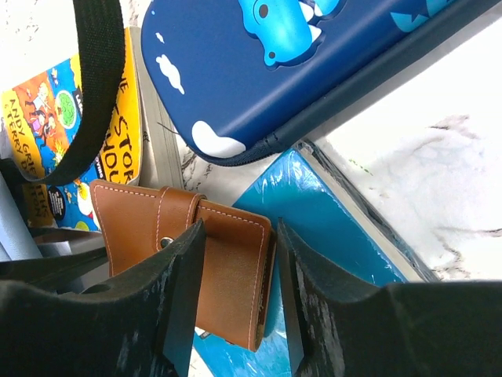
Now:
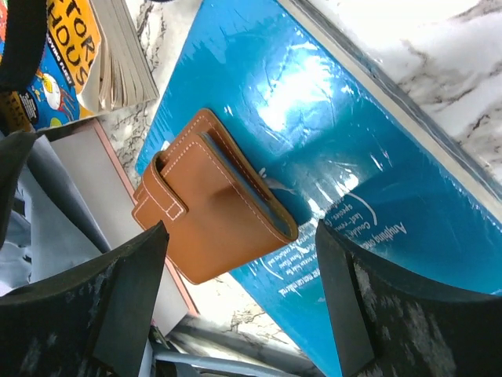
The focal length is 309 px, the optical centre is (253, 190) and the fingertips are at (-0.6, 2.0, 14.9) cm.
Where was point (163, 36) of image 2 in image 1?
[207, 175]
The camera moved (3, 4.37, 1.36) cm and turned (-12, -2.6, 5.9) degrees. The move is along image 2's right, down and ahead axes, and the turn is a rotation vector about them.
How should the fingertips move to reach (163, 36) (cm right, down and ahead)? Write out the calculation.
Match in image 1: (207, 175)
Lens distortion: small
Without the rotation = (207, 175) rotated by (12, 2.6, -5.9) degrees = (215, 113)
Parallax in y = 113 - 36 = 77 px
Pixels from centre = 113 - 190 = -77 px
Depth = (focal length * move down - pixels from centre * move ahead) / parallax = (309 * 4.37 - (-77) * 1.36) / 77 = (1350.33 - (-104.72)) / 77 = 1455.05 / 77 = 18.9 cm
Right of the camera = (x - centre x) * depth / focal length = (163 - 253) * 18.9 / 309 = -5.5 cm
Down from the camera = (y - centre y) * depth / focal length = (36 - 190) * 18.9 / 309 = -9.4 cm
From the fingertips = (right, down, depth) - fingertips = (-5.5, -9.4, 18.9) - (-0.6, 2.0, 14.9) = (-4.9, -11.4, 4.0) cm
Is that point where the fingertips would close? no
